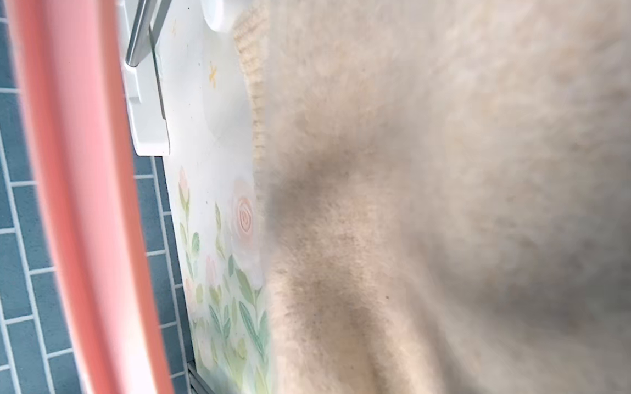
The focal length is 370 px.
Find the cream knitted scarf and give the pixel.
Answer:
(518, 202)

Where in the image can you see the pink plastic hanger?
(73, 202)

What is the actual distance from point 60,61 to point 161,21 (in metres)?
0.474

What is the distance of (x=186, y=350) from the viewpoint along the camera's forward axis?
65.4 centimetres

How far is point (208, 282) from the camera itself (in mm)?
467

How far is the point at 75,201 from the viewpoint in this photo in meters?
0.071

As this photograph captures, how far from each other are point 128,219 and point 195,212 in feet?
1.407

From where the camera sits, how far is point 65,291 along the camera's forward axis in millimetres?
71

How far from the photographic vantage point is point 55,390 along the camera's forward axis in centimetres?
54.7

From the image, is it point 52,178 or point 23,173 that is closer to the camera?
point 52,178

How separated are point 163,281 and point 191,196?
0.236 metres

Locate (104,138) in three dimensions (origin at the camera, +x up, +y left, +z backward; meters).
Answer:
(0.010, 0.039, -0.070)

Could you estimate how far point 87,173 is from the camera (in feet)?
0.232

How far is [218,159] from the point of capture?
0.381m

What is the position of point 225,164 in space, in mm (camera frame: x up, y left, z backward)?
(26, 88, -368)

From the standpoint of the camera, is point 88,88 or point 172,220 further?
point 172,220

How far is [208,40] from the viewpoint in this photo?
37.0 cm

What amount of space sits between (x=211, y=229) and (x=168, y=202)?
0.266 metres

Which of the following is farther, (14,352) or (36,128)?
(14,352)
